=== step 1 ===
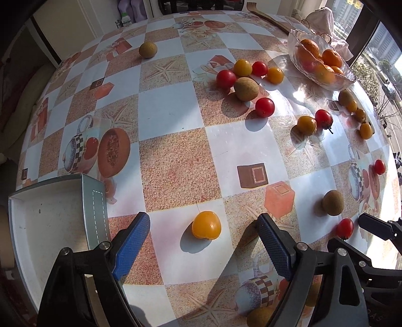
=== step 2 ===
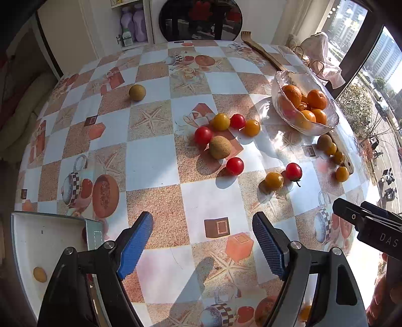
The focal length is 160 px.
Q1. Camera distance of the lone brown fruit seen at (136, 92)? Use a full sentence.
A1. Along the camera's viewing axis, the lone brown fruit seen at (136, 92) is 19.5 cm out.

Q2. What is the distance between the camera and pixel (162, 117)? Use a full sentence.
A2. Seen from the camera, pixel (162, 117) lies at a depth of 20.0 cm.

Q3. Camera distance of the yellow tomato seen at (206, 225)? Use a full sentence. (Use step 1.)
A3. The yellow tomato seen at (206, 225) lies at roughly 10.2 cm from the camera.

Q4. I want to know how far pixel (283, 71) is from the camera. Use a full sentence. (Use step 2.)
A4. Looking through the camera, pixel (283, 71) is about 19.3 cm away.

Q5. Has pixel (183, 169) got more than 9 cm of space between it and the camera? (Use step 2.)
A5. yes

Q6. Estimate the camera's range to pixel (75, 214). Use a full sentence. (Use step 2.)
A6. The camera depth at pixel (75, 214) is 14.5 cm.

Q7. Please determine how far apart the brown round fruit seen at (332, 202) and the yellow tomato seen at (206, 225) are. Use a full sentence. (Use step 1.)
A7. The brown round fruit seen at (332, 202) and the yellow tomato seen at (206, 225) are 11.5 cm apart.

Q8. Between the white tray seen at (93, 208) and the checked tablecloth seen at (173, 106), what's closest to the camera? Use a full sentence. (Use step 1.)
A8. Of the white tray seen at (93, 208) and the checked tablecloth seen at (173, 106), nearest the camera position is the white tray.

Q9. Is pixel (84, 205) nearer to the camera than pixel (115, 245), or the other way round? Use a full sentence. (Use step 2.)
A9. Depth-wise, of pixel (115, 245) and pixel (84, 205), the nearer is pixel (115, 245).

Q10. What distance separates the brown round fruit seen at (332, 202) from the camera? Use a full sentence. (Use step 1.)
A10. The brown round fruit seen at (332, 202) has a depth from the camera of 10.0 cm.

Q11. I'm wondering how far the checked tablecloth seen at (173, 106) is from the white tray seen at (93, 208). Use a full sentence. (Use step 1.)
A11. From the white tray seen at (93, 208) to the checked tablecloth seen at (173, 106) it is 12.2 cm.

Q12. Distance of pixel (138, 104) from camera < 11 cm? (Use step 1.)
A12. no

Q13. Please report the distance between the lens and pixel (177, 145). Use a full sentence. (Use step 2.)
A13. The distance from the camera to pixel (177, 145) is 18.5 cm.

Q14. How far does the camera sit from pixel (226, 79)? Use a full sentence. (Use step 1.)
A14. Measured from the camera, pixel (226, 79) is 13.7 cm away.

